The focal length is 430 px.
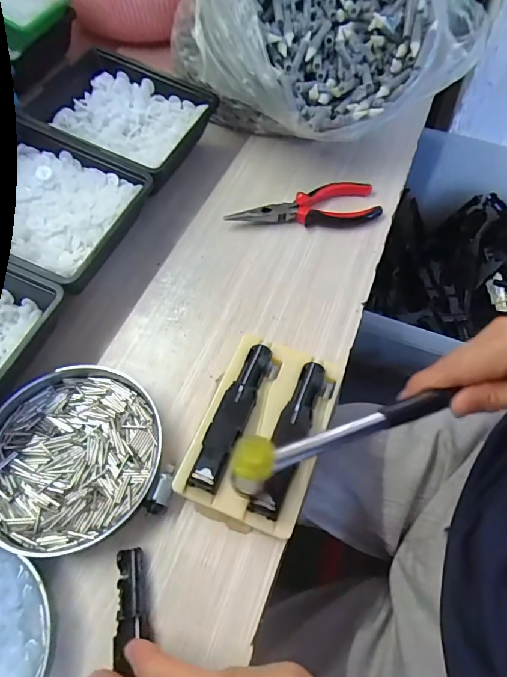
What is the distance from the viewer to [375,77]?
452 mm

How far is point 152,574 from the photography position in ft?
0.96

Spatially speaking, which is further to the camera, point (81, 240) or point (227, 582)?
point (81, 240)

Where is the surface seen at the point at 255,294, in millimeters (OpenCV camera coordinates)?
(1, -42, 406)

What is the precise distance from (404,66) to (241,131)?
19.3cm

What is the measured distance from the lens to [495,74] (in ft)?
1.79

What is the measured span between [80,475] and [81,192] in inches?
10.30

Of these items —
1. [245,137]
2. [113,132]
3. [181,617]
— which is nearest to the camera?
[181,617]

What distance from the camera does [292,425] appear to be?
316 mm

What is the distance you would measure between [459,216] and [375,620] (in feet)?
1.90

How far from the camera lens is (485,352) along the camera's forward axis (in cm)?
28.8

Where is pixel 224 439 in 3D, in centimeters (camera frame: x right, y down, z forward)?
(-2.1, 7.3, 30.9)

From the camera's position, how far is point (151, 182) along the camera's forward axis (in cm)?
41.0

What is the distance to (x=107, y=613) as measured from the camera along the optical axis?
0.907 feet

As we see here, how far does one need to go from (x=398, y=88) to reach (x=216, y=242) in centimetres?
23.7

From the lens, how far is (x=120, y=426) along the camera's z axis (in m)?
0.34

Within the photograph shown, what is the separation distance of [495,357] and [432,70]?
33.0 centimetres

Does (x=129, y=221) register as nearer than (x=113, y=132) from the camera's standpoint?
Yes

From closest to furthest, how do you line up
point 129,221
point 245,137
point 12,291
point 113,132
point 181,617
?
point 181,617, point 12,291, point 129,221, point 113,132, point 245,137

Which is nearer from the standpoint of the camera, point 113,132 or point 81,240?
point 81,240

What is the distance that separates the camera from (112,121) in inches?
18.74

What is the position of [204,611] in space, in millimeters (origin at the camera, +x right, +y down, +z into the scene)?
(-32, 180, 282)

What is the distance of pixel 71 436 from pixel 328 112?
0.39m
